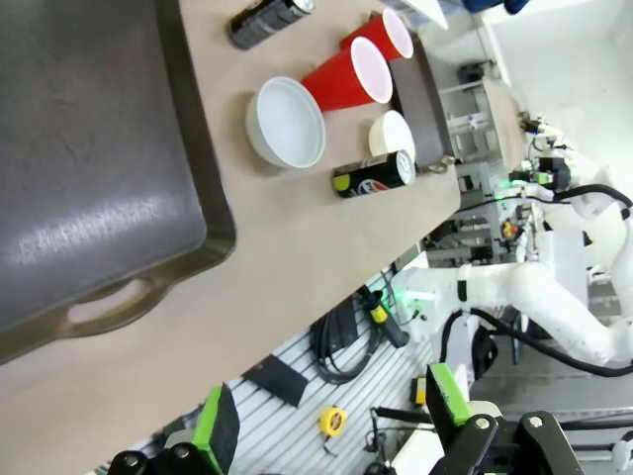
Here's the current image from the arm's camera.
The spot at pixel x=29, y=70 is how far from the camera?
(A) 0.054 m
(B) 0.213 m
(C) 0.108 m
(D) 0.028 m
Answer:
B
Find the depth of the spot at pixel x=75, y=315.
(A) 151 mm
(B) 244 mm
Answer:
B
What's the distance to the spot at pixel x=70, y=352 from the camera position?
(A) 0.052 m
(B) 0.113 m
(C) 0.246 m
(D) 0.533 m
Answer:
C
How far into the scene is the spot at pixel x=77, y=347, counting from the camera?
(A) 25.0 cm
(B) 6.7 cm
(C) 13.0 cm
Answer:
A
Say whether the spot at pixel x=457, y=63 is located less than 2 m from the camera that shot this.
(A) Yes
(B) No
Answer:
B
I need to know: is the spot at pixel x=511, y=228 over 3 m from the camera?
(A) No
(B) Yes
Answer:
A
